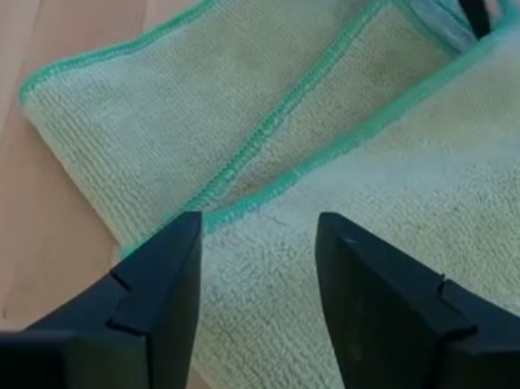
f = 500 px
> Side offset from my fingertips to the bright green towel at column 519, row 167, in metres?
0.107 metres to the right
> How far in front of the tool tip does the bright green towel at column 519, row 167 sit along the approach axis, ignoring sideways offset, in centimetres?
8.3 centimetres
